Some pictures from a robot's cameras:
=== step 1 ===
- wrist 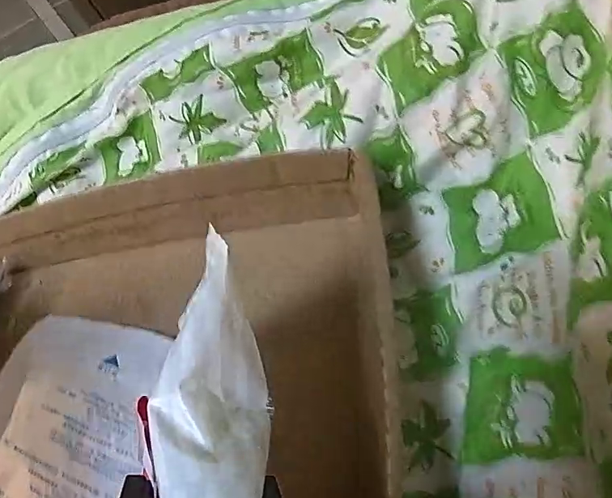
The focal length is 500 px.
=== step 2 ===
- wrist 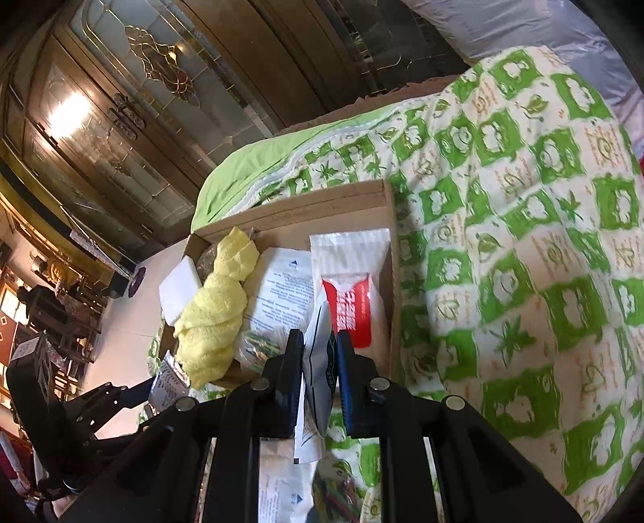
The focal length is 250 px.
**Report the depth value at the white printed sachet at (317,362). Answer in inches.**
Approximately 4 inches.

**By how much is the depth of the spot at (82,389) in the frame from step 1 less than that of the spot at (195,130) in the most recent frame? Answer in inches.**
30 inches.

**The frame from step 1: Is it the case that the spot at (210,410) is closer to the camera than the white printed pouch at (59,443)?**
Yes.

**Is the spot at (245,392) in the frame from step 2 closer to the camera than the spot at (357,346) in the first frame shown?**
Yes.

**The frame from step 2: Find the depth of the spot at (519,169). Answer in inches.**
Approximately 5 inches.

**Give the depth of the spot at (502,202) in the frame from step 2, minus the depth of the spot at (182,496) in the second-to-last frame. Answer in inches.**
2 inches.

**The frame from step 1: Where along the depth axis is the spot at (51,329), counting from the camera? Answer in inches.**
Approximately 8 inches.

